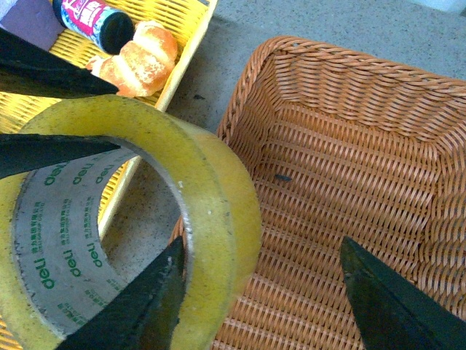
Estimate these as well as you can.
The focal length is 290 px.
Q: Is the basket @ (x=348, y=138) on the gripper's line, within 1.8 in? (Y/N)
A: N
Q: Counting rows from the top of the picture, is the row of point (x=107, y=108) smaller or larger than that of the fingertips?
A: smaller
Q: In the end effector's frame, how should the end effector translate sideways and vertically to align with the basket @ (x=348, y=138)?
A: right: 10.5 cm; down: 4.0 cm
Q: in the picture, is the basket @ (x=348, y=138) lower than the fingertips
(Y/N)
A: N
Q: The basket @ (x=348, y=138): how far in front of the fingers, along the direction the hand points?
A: 19.2 cm
